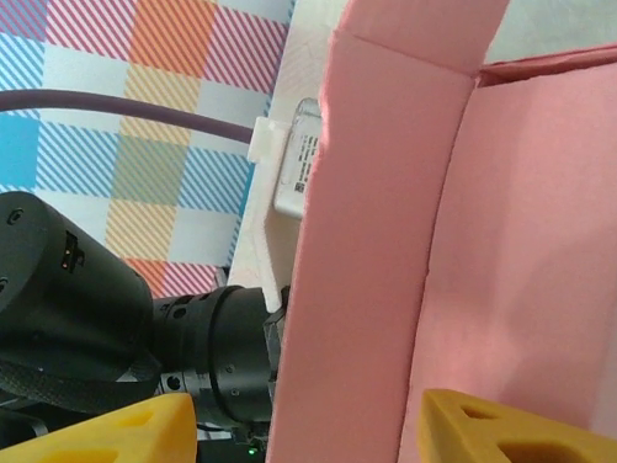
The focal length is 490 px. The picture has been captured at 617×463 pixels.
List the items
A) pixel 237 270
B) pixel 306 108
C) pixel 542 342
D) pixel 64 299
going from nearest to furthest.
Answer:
pixel 542 342 → pixel 64 299 → pixel 306 108 → pixel 237 270

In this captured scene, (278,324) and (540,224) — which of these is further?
(278,324)

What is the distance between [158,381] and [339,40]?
0.506 ft

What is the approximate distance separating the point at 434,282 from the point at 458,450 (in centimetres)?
4.8

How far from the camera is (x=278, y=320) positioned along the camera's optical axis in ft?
0.527

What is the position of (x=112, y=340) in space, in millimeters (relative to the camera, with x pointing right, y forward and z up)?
(-69, 168, -38)

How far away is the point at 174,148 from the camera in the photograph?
622mm

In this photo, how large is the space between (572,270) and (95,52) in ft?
1.892

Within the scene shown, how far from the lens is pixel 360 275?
4.11 inches

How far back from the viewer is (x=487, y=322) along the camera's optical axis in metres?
0.103

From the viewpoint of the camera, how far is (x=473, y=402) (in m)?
0.082

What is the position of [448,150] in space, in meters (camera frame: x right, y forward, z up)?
(0.032, 0.111, 0.018)

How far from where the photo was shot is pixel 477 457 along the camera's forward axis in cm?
6.5

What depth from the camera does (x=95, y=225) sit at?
63.2 centimetres

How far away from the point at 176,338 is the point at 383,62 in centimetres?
14.3

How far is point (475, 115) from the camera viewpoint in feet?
0.358

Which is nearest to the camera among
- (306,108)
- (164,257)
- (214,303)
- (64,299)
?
(64,299)

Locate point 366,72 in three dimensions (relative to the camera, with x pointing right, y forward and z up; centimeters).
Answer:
(1.2, 9.9, 3.2)

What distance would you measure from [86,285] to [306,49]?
0.393 metres

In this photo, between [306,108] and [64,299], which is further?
[306,108]

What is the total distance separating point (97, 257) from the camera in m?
0.166

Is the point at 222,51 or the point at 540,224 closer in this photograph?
the point at 540,224
